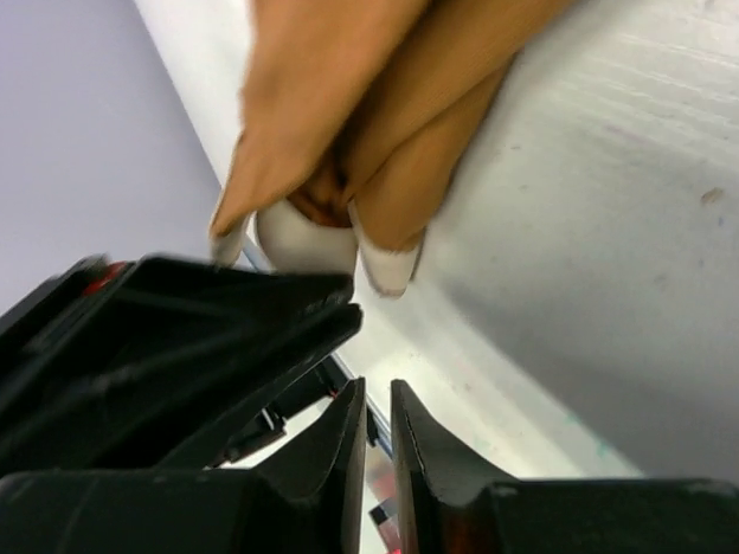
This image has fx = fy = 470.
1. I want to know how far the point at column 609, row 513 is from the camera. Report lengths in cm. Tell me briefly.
The camera is 2.9 centimetres from the point at column 609, row 513.
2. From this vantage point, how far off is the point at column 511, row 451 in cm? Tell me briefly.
Roughly 19.3 centimetres.
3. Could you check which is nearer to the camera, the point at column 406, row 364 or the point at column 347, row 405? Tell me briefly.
The point at column 347, row 405 is nearer.
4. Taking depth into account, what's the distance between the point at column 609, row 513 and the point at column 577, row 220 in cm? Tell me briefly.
roughly 7.5 centimetres
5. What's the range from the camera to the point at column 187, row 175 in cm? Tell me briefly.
Its depth is about 61.7 centimetres.
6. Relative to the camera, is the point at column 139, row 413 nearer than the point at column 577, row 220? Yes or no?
no
